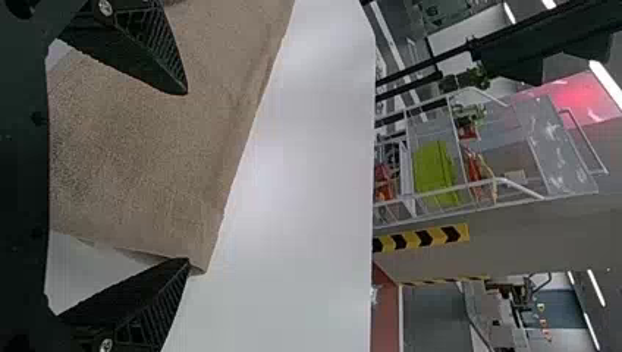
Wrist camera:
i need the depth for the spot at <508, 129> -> Its depth is about 232.7cm.
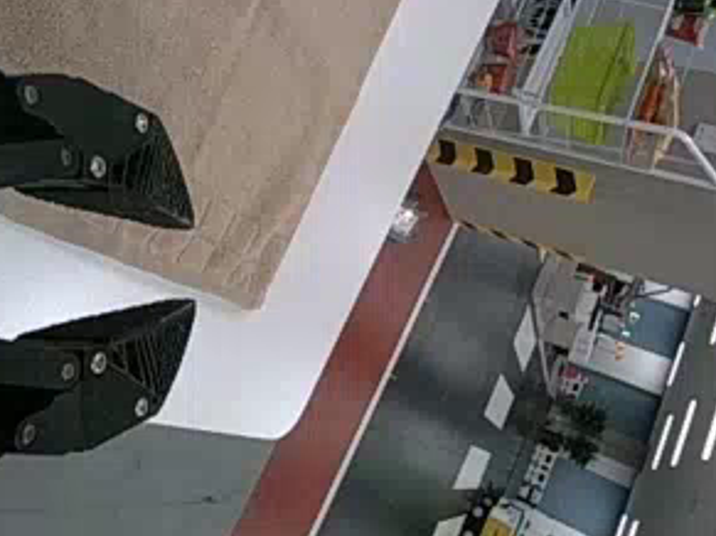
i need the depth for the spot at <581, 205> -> Its depth is about 235.8cm.
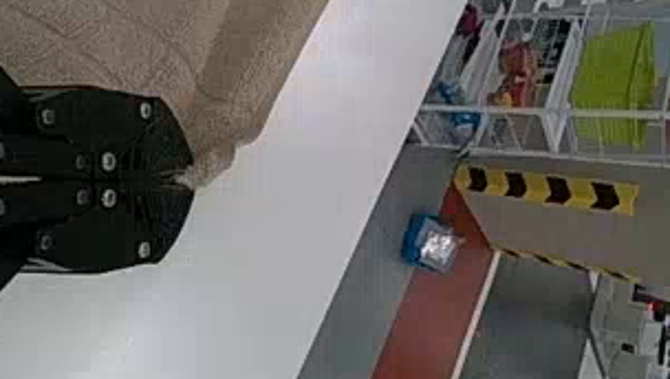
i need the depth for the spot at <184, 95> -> Its depth is about 28.7cm.
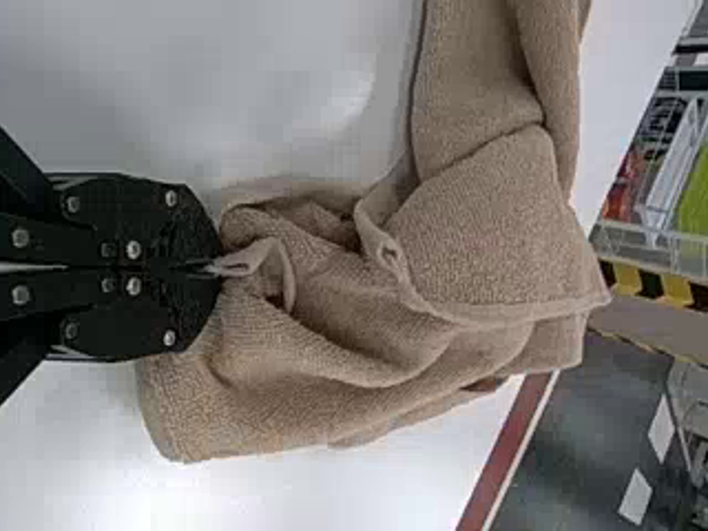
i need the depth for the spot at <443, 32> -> Its depth is about 24.6cm.
